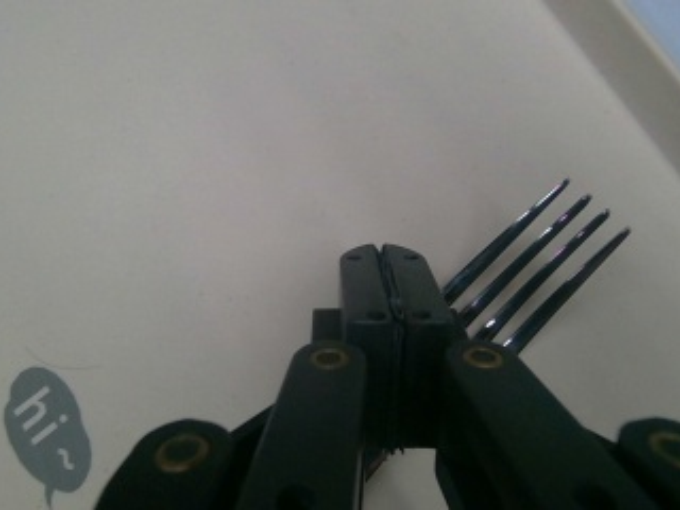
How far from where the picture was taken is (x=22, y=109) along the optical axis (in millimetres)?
135

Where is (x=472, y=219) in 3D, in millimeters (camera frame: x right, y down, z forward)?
(36, -9, 124)

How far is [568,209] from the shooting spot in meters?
0.124

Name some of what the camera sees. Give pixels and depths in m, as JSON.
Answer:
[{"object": "fork", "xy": [519, 264], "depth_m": 0.121}]

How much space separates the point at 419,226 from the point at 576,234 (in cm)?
4.2

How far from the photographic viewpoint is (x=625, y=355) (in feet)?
0.378

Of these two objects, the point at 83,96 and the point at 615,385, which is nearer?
the point at 615,385

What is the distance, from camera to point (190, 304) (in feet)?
0.399

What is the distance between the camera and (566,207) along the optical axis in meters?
0.124

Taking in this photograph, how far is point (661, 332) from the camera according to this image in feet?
0.381

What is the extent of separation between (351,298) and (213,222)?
0.059 meters

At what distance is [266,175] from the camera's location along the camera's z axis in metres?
0.128

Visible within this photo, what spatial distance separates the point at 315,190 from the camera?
5.00 inches

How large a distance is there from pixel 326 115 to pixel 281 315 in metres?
0.058

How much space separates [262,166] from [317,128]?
0.019 m

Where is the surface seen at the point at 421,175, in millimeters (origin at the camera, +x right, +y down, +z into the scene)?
(22, -22, 127)
